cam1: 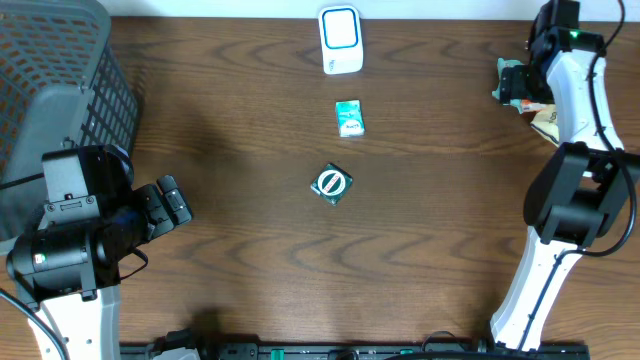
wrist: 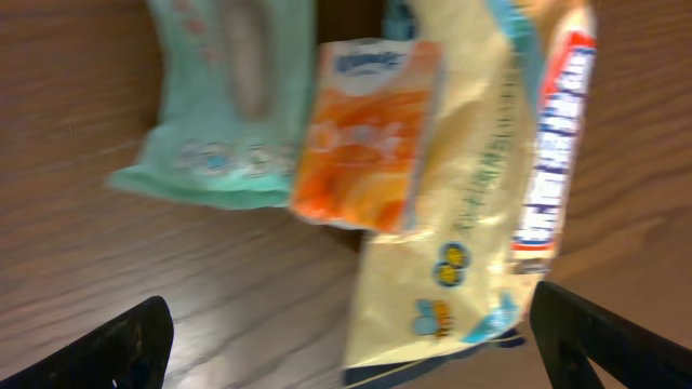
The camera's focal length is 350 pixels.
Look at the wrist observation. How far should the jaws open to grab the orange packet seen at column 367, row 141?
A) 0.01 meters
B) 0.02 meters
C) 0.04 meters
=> C
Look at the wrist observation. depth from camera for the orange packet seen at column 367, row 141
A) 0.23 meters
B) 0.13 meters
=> B
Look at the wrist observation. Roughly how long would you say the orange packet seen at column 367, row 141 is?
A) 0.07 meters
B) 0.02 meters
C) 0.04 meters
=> A
